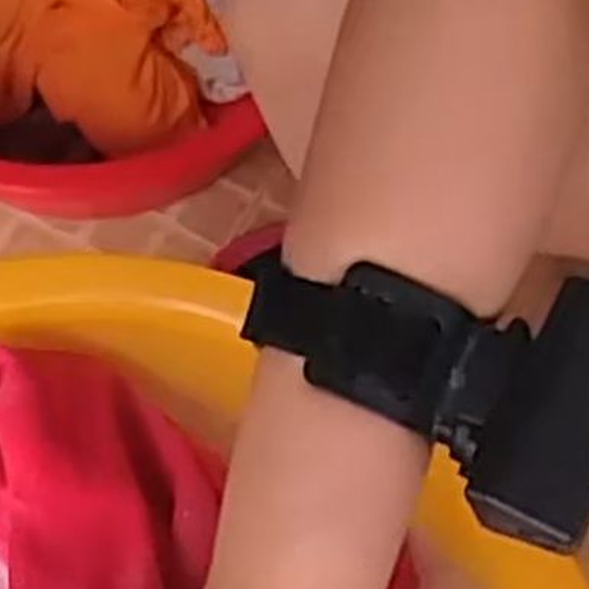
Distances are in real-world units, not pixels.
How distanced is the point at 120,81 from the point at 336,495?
680 mm

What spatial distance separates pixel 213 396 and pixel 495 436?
0.203 metres

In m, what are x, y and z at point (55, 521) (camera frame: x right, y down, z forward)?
(-0.091, 0.086, 0.457)

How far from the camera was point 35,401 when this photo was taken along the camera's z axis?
0.452 m

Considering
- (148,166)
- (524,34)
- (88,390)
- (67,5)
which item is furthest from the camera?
(67,5)

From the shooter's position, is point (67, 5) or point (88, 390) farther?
point (67, 5)

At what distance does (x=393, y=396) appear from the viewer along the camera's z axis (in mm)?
320

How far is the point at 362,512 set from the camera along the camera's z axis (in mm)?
315

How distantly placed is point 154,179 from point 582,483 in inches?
19.64

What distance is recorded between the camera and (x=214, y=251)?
0.938 meters

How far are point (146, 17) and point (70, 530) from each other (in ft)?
1.826

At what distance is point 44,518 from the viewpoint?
17.99 inches

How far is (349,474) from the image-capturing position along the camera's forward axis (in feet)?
1.035

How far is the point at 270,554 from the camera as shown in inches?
12.30

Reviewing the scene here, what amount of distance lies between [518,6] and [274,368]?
0.117 metres

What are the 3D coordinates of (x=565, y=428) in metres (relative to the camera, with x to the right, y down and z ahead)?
(0.073, 0.036, 0.333)

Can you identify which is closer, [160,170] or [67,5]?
[160,170]

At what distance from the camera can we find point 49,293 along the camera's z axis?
1.568 feet

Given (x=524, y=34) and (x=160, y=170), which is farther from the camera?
(x=160, y=170)

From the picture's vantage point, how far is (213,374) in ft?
1.656

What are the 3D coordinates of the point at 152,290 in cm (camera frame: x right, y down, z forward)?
(-5.7, -0.2, 48.4)

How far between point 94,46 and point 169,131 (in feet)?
0.287

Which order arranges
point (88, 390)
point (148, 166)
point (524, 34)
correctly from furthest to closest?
point (148, 166) → point (88, 390) → point (524, 34)
